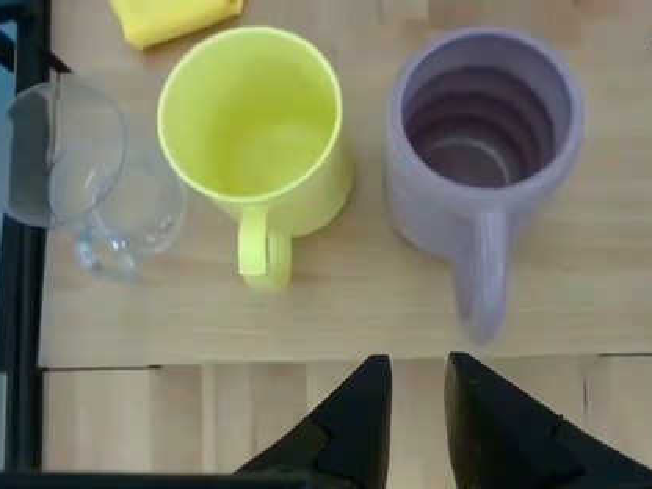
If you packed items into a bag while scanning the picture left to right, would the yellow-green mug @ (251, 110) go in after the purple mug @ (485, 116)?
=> No.
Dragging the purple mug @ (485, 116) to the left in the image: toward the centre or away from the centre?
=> Toward the centre.
